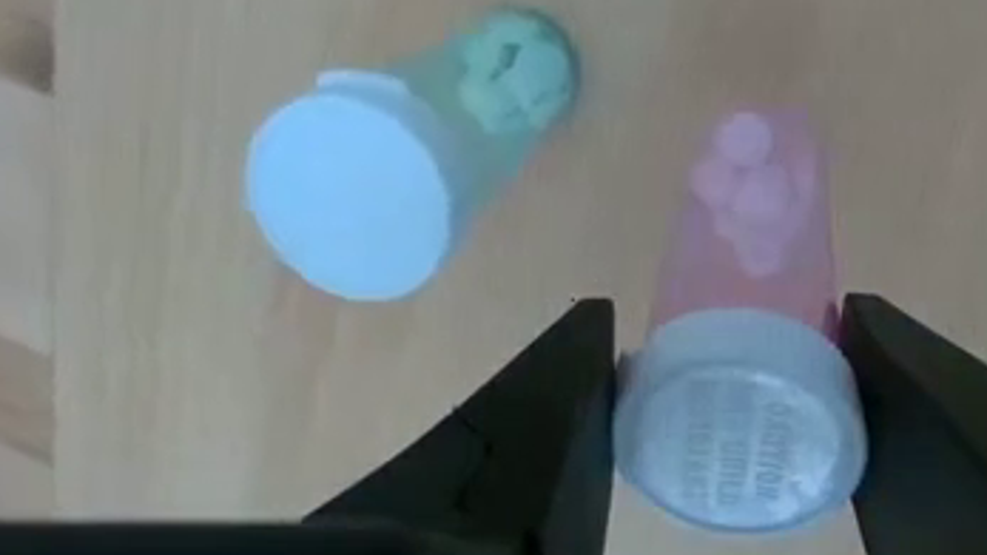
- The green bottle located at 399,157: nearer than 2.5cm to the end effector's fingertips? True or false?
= False.
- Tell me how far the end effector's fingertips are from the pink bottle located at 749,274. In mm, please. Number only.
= 13
